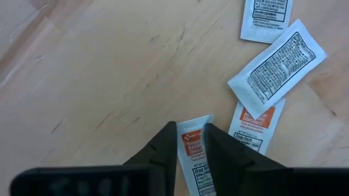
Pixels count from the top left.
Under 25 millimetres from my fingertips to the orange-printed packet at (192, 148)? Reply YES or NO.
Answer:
YES.
